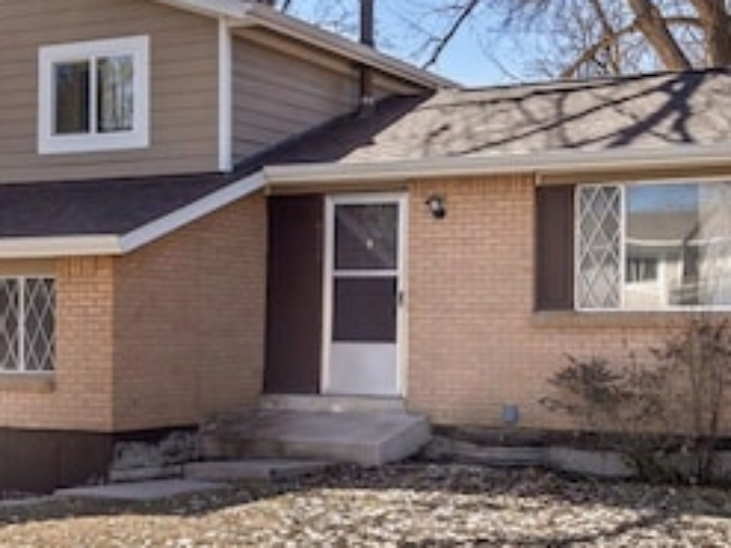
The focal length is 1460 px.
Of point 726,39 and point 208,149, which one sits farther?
point 726,39

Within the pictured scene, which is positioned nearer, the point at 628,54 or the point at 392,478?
the point at 392,478

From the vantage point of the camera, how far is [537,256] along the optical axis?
13978 mm

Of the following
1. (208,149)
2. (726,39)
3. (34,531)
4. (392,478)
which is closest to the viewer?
(34,531)

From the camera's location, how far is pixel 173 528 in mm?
10138

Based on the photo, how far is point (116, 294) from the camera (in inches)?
527

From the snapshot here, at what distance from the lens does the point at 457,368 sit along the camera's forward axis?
14279 millimetres

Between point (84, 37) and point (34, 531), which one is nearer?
point (34, 531)

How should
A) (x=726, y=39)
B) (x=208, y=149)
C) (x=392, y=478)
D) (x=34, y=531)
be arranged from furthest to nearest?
(x=726, y=39) → (x=208, y=149) → (x=392, y=478) → (x=34, y=531)

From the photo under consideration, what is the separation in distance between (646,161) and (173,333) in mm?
4744

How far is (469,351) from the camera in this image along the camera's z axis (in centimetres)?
1422

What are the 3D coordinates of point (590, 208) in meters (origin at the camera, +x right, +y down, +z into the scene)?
(2.11, -0.62, 13.88)

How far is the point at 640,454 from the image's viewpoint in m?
12.7

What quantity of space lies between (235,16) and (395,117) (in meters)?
2.73

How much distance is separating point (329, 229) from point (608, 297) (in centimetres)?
306

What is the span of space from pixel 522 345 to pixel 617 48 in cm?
1571

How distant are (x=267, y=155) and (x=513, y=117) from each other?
2671mm

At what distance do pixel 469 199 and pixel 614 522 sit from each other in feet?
14.9

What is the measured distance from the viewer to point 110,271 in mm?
13356

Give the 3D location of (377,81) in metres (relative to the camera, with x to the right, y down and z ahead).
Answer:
(0.15, -2.45, 18.52)

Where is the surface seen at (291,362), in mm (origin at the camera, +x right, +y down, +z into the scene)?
(-781, 927, 15373)

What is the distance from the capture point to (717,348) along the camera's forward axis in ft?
42.2

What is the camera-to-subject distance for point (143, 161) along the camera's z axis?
1551 cm
